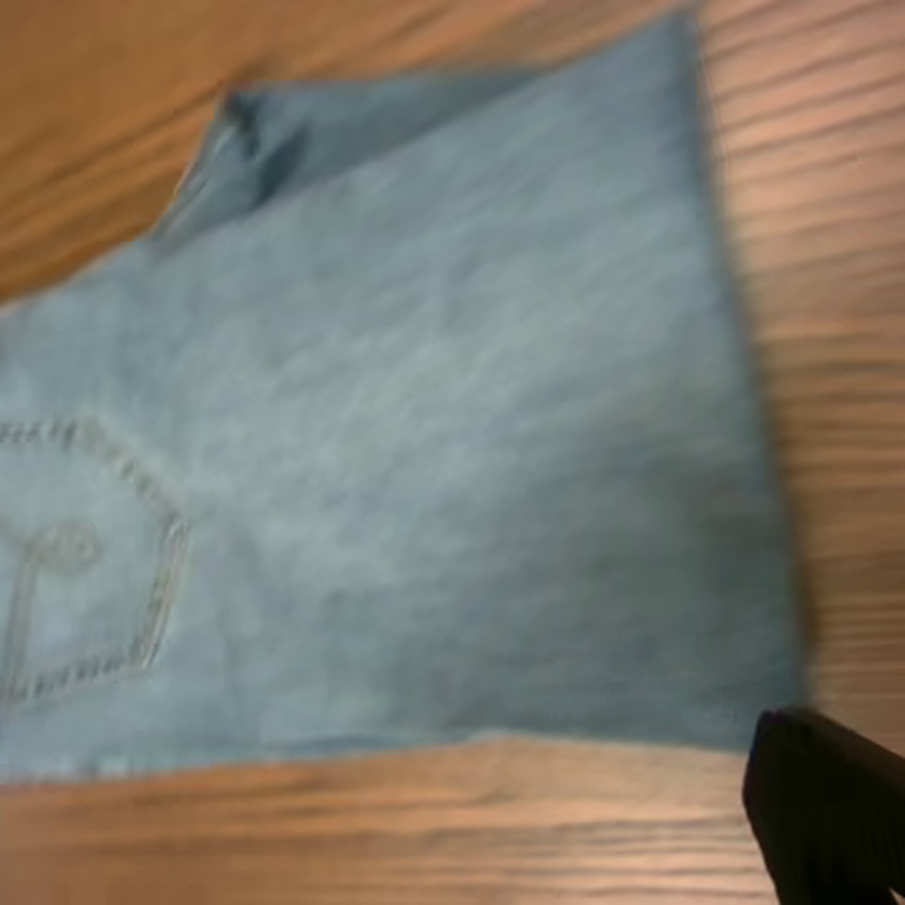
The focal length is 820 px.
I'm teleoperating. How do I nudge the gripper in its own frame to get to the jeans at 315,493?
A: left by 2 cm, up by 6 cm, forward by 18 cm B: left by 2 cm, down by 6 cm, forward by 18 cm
B
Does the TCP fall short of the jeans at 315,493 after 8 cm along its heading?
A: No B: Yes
B
